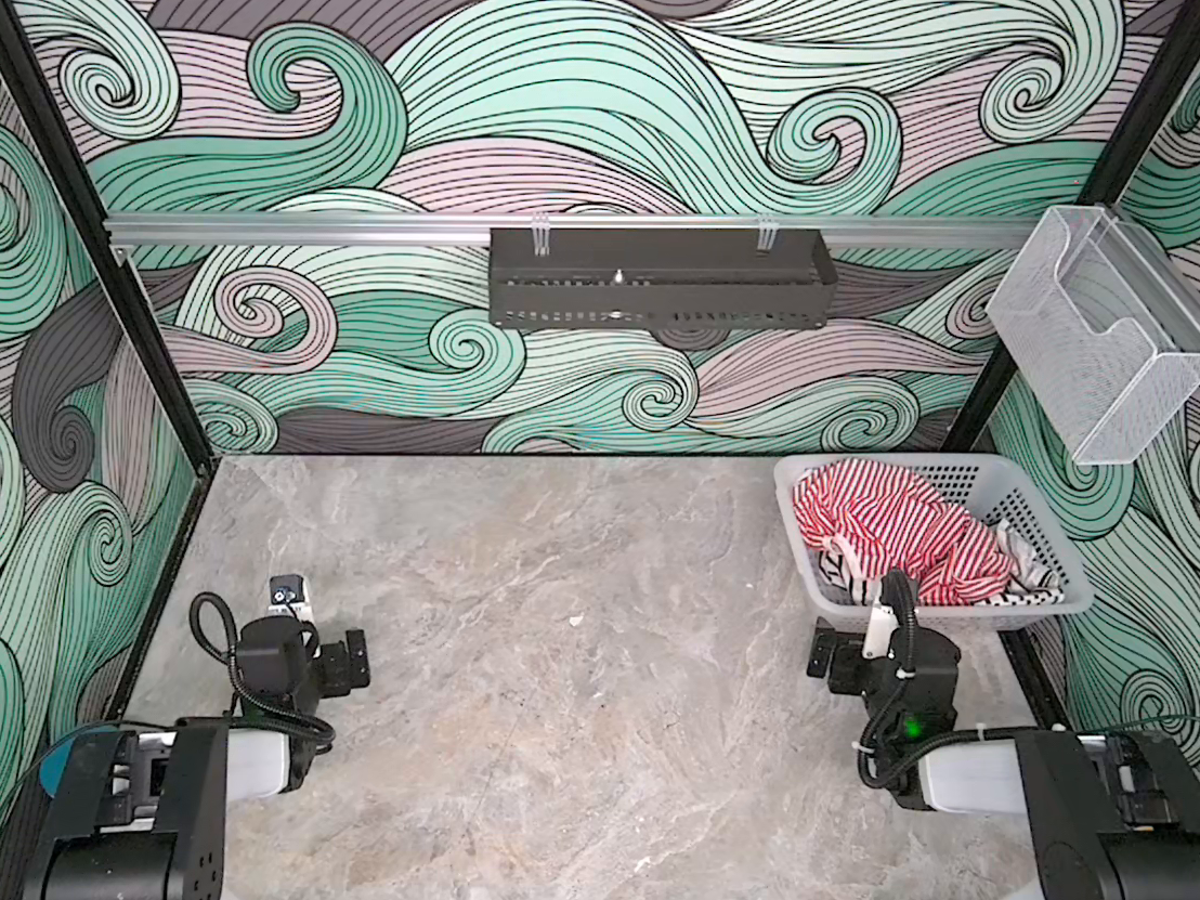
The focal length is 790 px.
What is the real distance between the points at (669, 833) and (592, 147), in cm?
78.0
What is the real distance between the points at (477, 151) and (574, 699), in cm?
66.2
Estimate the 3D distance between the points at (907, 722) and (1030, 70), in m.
0.705
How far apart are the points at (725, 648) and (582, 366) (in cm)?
44.9
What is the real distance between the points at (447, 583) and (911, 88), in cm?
80.4
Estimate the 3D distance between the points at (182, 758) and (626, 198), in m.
0.787
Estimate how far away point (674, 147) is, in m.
0.910
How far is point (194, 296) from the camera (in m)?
1.059
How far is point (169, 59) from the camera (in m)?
0.836
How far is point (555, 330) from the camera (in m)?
1.086
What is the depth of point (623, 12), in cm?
80.2
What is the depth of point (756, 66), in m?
0.839
